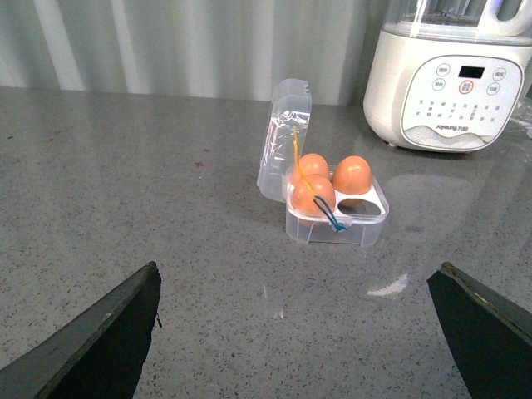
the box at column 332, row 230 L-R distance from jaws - right by 6 cm
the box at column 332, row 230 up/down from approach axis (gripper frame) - down by 11 cm
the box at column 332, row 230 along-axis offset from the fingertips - 18 cm
